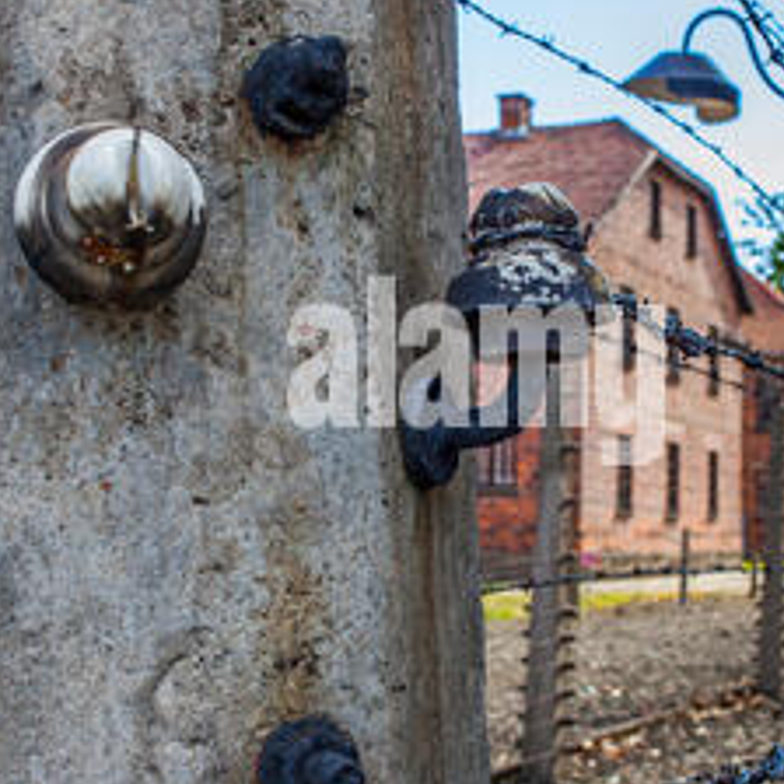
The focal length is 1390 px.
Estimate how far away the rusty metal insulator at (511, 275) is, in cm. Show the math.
Opposite edges: (540, 183), (430, 491)
Physical span ~ 33.0 cm
Apparent span = sqrt((540 - 430)**2 + (491 - 183)**2) = 327 px
Distance = focal length * physical span / apparent span = 1390 * 33.0 / 327 = 140.3 cm
